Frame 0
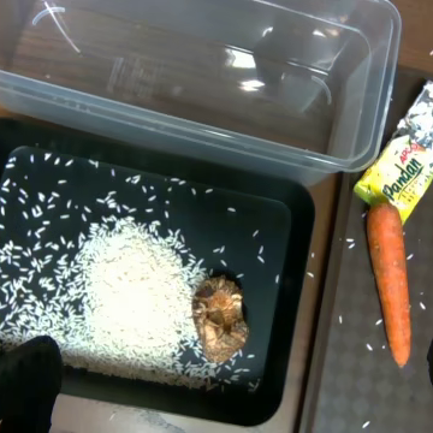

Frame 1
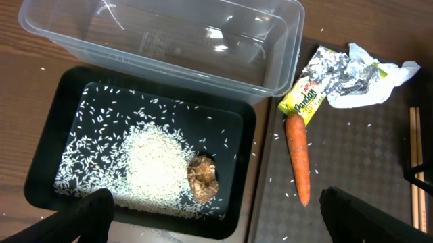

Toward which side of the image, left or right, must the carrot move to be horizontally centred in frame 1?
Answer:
Left
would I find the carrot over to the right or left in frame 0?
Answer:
Right
